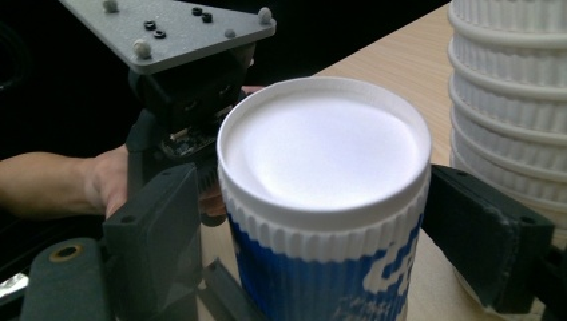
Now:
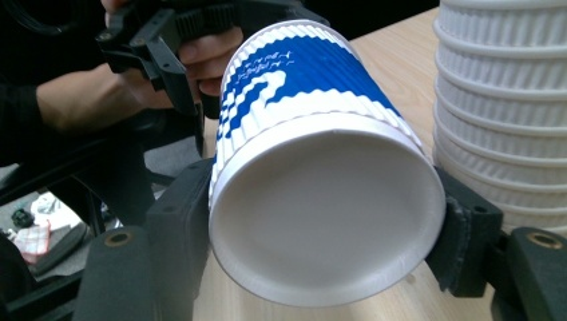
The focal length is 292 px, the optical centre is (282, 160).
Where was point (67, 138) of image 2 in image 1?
[26, 222]
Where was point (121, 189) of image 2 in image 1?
hidden
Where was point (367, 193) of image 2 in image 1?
out of view
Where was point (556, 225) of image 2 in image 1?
out of view
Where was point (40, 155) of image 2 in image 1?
out of view
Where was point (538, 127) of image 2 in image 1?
out of view
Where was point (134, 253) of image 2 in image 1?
on the gripper
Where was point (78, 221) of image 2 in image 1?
hidden
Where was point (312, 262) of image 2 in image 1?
out of view
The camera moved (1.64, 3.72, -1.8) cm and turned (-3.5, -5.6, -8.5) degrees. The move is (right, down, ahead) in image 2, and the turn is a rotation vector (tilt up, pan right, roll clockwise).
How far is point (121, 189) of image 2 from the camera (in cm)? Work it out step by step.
In image 1: hidden, so can't triangulate
Depth by eye ≈ 42.2 cm
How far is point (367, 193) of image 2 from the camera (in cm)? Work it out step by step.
In image 1: out of view, so can't triangulate
Depth by eye ≈ 7.0 cm
